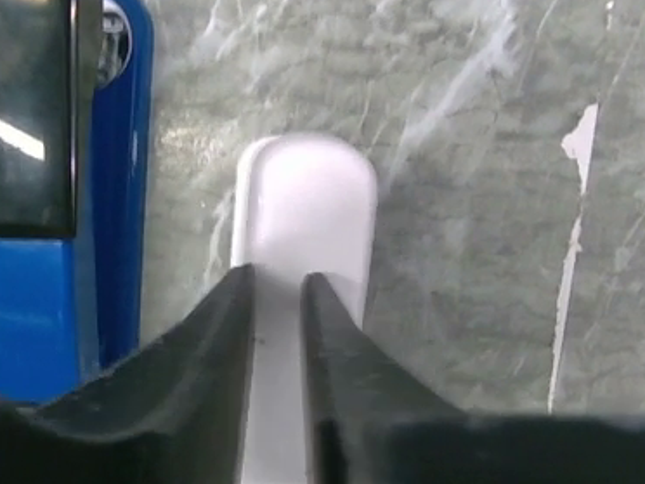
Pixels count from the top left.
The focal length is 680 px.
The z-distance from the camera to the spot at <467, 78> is 20.5 centimeters.
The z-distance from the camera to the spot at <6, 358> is 15.3 centimeters.
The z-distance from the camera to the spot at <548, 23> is 20.6 centimeters.
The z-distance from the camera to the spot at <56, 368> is 15.5 centimeters.
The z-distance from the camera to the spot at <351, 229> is 15.6 centimeters.
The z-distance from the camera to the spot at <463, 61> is 20.5 centimeters.
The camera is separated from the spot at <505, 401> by 21.4 centimeters.
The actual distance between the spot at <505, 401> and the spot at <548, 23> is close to 11.7 centimeters.
